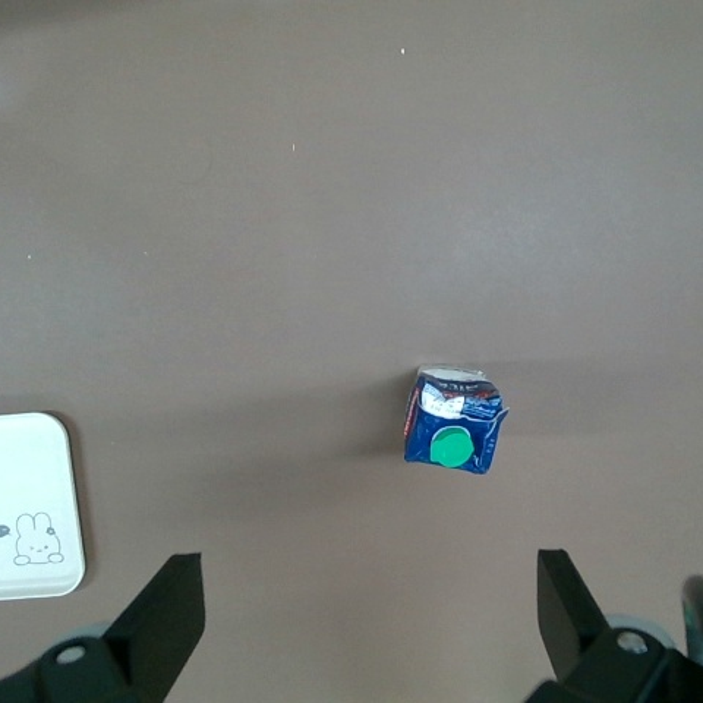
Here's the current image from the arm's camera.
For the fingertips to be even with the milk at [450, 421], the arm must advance 275 millimeters.
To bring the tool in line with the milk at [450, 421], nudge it right.
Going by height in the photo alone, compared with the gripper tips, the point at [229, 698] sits lower.
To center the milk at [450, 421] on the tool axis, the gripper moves 46 millimeters to the right and 24 millimeters down.
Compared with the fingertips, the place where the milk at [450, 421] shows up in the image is higher.
